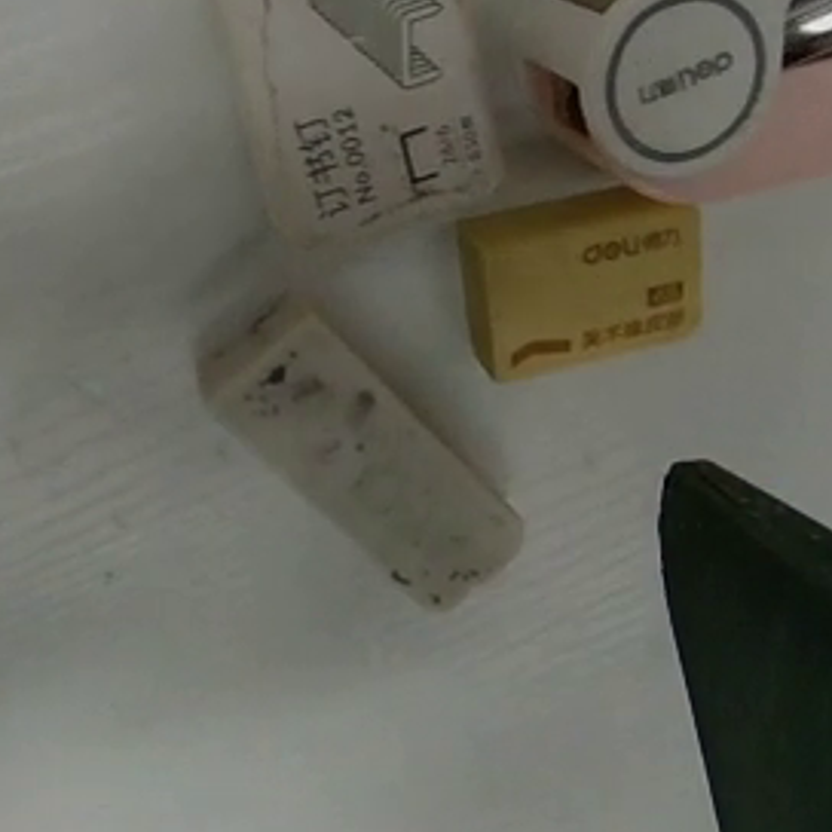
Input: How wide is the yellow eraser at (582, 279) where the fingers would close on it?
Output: ~0.023 m
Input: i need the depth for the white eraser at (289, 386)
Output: ~0.165 m
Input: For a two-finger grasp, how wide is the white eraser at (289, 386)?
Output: ~0.019 m
